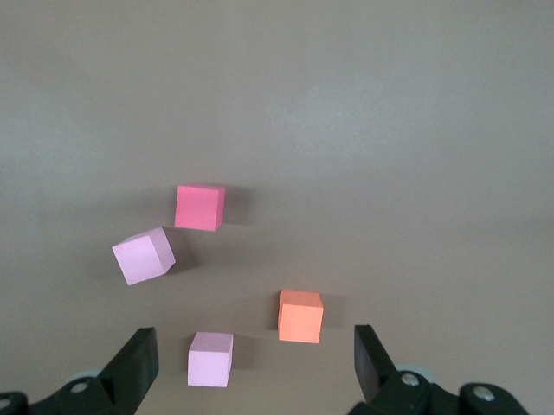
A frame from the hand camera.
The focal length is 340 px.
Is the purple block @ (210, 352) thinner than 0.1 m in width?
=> Yes.
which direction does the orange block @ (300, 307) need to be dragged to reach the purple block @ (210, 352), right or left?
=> left
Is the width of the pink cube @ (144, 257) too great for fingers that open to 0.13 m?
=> No.
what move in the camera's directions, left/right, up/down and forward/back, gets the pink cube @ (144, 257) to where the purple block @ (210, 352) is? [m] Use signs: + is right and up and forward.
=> [0.090, -0.152, 0.028]
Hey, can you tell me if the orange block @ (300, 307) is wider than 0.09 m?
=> No.
